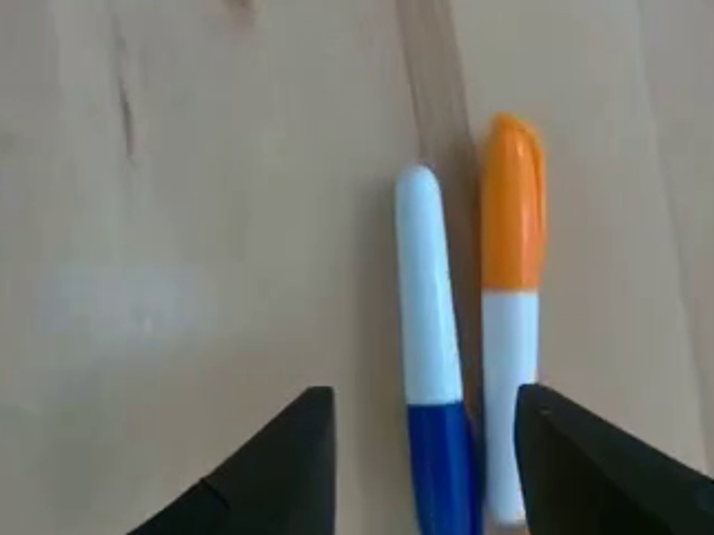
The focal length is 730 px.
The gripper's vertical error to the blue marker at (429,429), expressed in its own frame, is 1 in down.
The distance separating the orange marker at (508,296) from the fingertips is 2 in.
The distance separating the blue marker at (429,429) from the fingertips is 2 in.
